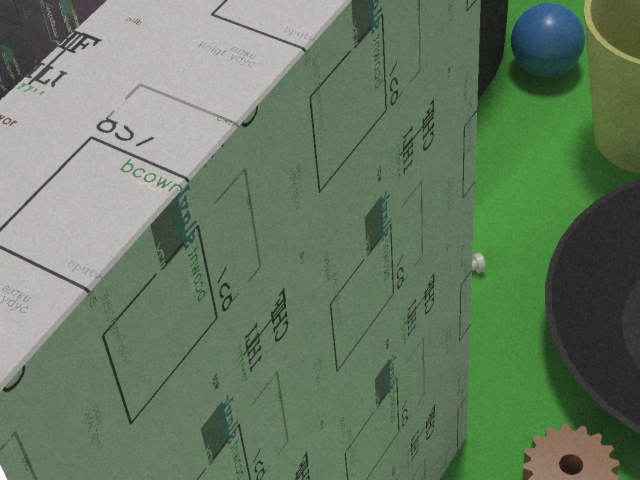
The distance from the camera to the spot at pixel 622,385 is 59.1 cm.
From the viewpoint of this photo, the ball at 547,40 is 71.0 cm away.
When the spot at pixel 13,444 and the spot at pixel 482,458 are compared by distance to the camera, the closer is the spot at pixel 13,444.
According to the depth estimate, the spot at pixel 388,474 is 51.0 cm from the camera.
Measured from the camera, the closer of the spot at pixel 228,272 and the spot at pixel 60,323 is the spot at pixel 60,323.
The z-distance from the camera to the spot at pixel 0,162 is 30.0 cm.
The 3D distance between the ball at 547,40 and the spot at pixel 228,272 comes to 42.4 cm.
